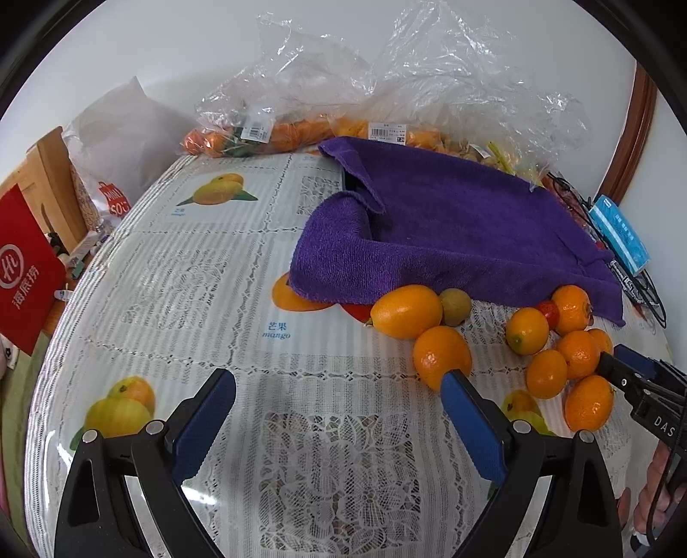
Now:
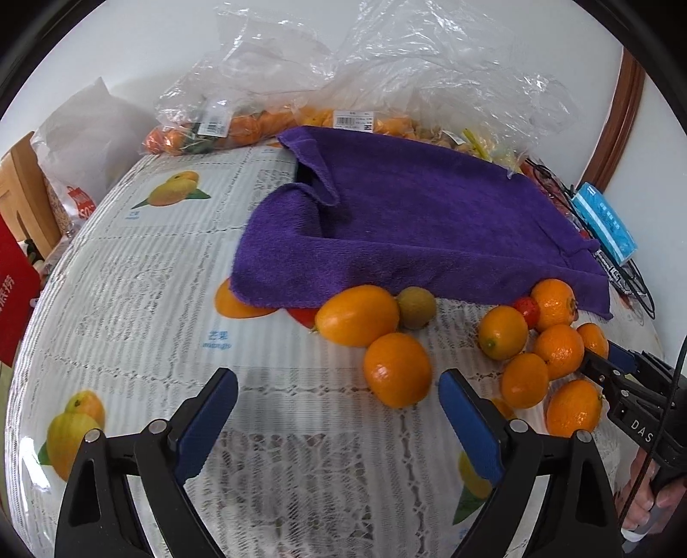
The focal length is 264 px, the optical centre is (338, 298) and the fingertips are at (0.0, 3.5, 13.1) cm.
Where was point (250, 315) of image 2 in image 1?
[307, 308]
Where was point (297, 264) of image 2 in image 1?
[355, 263]
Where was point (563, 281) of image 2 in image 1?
[580, 287]
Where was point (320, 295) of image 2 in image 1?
[372, 293]
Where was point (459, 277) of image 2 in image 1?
[491, 282]
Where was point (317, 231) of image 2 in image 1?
[369, 235]
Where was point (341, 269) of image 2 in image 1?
[394, 270]
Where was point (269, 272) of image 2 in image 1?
[327, 270]
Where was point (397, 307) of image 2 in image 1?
[441, 305]
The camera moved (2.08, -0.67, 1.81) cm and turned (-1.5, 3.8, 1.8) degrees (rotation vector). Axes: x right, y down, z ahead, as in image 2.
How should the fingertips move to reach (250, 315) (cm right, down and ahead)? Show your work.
In image 1: (307, 308)
Lens distortion: too large to triangulate
Estimated depth ≈ 14.7 cm
Right of the camera ≈ -5.2 cm
Down from the camera ≈ 1.0 cm
From the fingertips = (right, down, depth) - fingertips = (-5.2, 1.0, 14.7) - (0.0, 3.5, 13.1) = (-5.2, -2.5, 1.6) cm
Between the fingers? no
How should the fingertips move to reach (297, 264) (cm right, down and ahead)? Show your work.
In image 1: (355, 263)
Lens distortion: small
Without the rotation = (355, 263) rotated by (1.5, -3.8, -1.8) degrees = (336, 256)
Parallax in x = 336 - 297 = 39 px
Pixels from centre = 336 - 338 = -2 px
Depth = (focal length * move right - pixels from centre * move ahead) / parallax = (264 * 2.08 - (-2) * 1.81) / 39 = (549.12 - (-3.62)) / 39 = 552.74 / 39 = 14.2 cm
Right of the camera = (x - centre x) * depth / focal length = (297 - 338) * 14.2 / 264 = -2.2 cm
Down from the camera = (y - centre y) * depth / focal length = (264 - 298) * 14.2 / 264 = -1.8 cm
From the fingertips = (right, down, depth) - fingertips = (-2.2, -1.8, 14.2) - (0.0, 3.5, 13.1) = (-2.2, -5.3, 1.1) cm
Between the fingers? no
